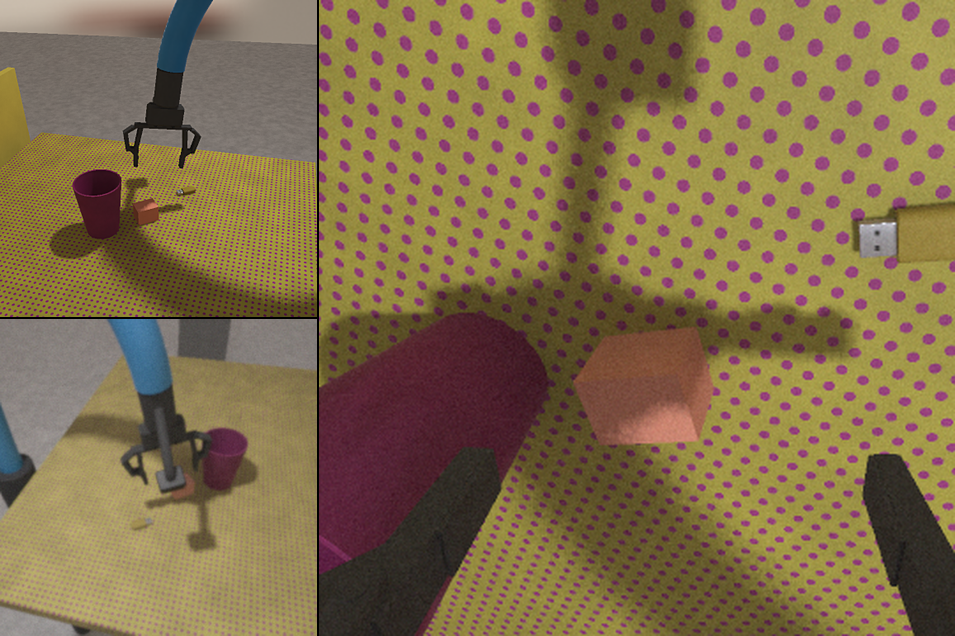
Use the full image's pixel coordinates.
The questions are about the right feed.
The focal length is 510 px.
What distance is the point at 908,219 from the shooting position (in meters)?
0.148

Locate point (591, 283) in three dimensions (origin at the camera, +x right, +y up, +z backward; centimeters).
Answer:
(-1.7, 1.4, -21.1)

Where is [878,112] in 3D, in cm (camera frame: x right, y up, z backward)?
(7.4, 6.4, -14.3)

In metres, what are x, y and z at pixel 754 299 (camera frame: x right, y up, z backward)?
(0.046, 0.007, -0.191)

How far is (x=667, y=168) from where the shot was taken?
175 millimetres

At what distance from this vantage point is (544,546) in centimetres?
32.0

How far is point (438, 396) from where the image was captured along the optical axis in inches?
7.53

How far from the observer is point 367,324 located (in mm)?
265

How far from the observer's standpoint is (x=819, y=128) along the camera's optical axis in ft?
0.497

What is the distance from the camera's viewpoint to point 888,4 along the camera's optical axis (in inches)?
5.07

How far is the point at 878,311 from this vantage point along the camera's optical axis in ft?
0.580

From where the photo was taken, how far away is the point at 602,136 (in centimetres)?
17.7
